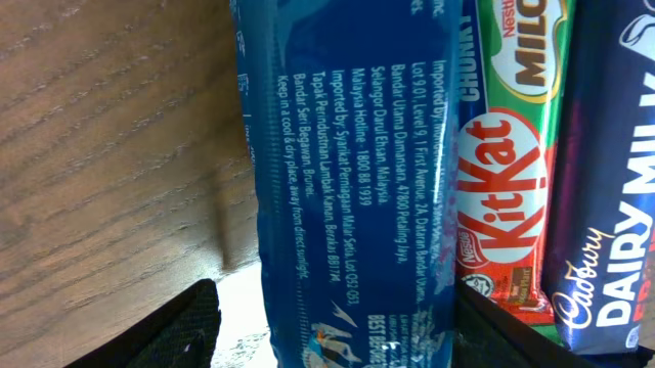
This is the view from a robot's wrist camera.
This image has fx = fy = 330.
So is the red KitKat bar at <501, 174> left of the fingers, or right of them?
Right.

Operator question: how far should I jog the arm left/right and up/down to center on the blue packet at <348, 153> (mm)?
The offset is 5 mm to the right and 51 mm up.

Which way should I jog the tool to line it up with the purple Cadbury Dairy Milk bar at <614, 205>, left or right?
Right.

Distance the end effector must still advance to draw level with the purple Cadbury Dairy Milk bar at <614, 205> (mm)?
Still 6 mm.

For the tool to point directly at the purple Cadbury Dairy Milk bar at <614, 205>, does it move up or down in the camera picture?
I'd say up.

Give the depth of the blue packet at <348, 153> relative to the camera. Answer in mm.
It's 60 mm away.

